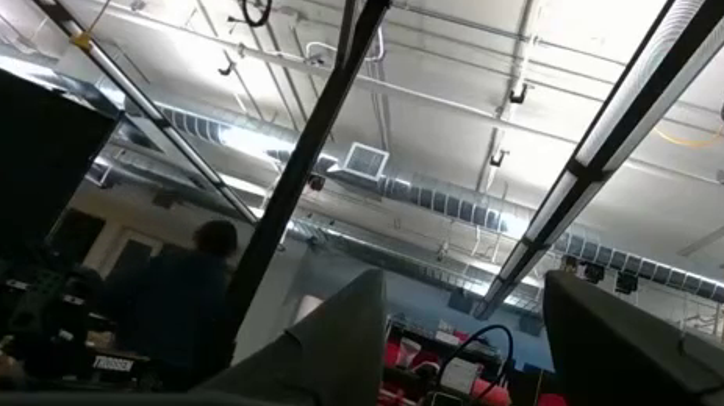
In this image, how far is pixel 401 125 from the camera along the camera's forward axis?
11.938 feet

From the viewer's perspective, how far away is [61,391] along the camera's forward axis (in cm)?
80.5

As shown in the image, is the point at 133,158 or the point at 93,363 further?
the point at 133,158

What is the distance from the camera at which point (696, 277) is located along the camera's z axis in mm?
3644

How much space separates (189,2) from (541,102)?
2.117 metres

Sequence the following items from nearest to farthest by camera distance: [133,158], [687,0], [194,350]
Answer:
[194,350]
[687,0]
[133,158]

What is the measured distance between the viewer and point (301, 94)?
11.829 feet

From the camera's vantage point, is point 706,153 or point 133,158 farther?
point 133,158

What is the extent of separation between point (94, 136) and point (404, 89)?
1.767 meters

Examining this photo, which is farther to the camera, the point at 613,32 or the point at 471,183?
the point at 471,183

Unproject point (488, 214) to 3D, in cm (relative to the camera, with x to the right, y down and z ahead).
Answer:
(102.6, 9.4, 399.9)

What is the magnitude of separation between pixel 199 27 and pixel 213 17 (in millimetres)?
180

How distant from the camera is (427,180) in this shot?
13.388 feet

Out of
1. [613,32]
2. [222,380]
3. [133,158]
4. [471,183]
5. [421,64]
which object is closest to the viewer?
[222,380]

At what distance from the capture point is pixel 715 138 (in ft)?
8.047

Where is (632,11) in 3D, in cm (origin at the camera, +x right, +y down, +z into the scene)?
(115.6, -82.1, 204.3)

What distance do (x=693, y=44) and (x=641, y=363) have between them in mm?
1542

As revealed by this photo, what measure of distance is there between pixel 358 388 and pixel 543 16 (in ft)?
8.241

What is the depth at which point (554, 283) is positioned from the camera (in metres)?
0.096

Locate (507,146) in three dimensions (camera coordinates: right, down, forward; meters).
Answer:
(0.988, -0.386, 3.344)

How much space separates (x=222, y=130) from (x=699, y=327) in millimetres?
4518

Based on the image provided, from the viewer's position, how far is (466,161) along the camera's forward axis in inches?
146.17

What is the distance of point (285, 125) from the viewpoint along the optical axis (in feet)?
13.396
